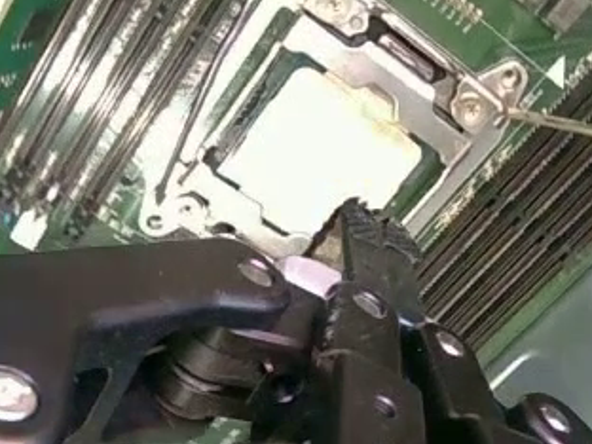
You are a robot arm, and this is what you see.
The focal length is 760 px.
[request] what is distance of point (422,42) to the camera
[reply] Approx. 19.7 cm.
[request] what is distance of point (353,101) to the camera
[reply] Approx. 20.3 cm.
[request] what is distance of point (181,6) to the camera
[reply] Approx. 19.8 cm.
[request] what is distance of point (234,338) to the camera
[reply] Approx. 10.8 cm.
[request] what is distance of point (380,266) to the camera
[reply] Approx. 14.3 cm.
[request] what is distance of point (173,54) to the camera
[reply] Approx. 20.3 cm.
